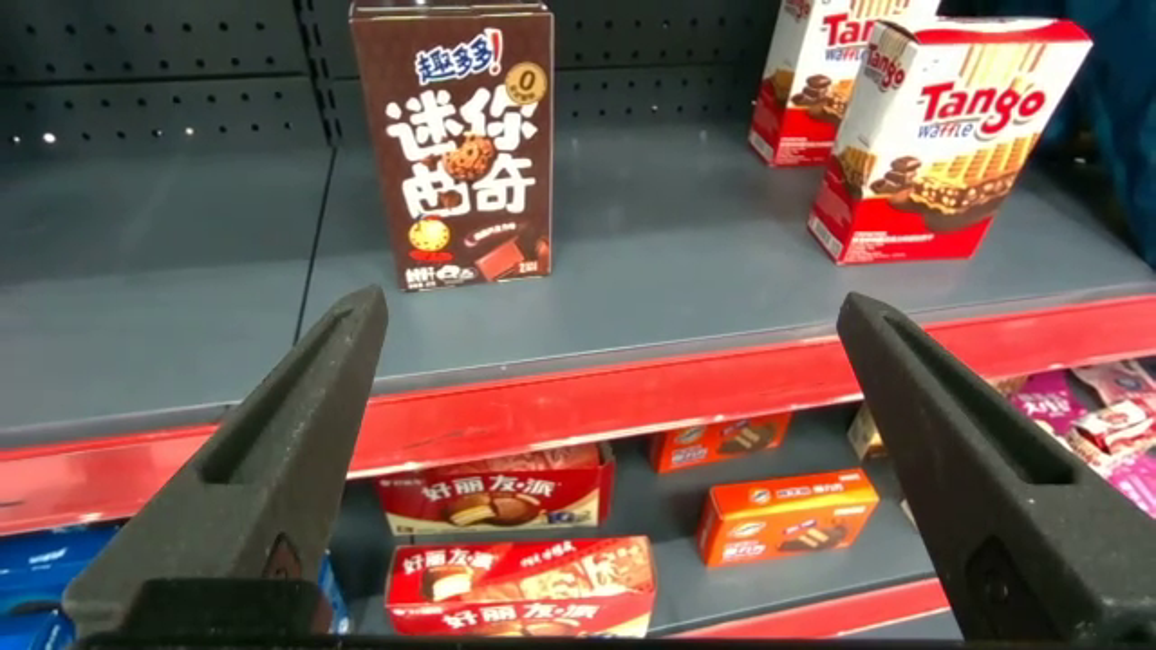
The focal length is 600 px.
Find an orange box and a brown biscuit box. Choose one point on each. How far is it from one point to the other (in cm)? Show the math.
Orange box: at (781, 517), depth ~ 51.8 cm
Brown biscuit box: at (456, 56), depth ~ 24.2 cm
Gap across the image ~ 36.0 cm
Depth gap = 51.8 - 24.2 = 27.6 cm
Straight-line distance = sqrt(gap across the image**2 + depth gap**2) = sqrt(36.0**2 + 27.6**2) = 45.4 cm
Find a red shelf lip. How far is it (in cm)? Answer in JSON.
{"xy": [74, 481], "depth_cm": 24.0}
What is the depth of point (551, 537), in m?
0.582
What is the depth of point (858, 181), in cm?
29.8
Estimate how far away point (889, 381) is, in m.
0.104
